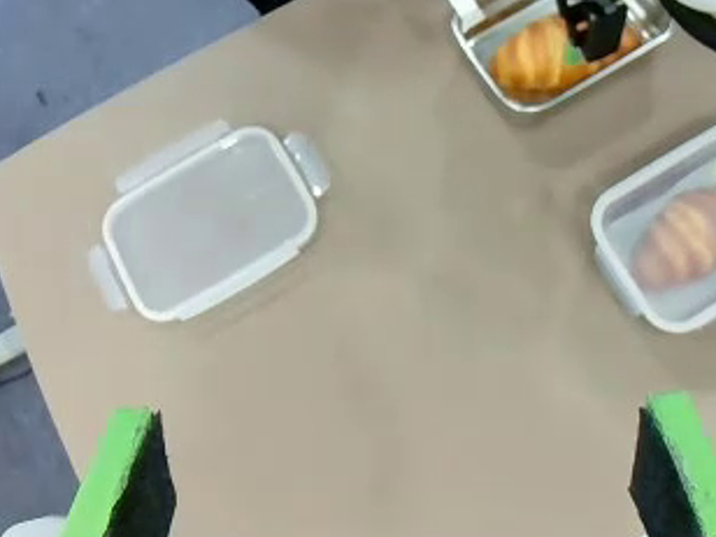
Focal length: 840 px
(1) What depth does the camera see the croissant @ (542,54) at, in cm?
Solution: 72.2
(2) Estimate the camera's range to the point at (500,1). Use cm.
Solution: 75.6
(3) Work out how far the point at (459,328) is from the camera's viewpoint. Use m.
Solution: 0.716
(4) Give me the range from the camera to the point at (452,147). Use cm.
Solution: 75.6
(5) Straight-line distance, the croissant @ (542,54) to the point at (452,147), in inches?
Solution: 4.6
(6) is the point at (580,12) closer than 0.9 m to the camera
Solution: yes
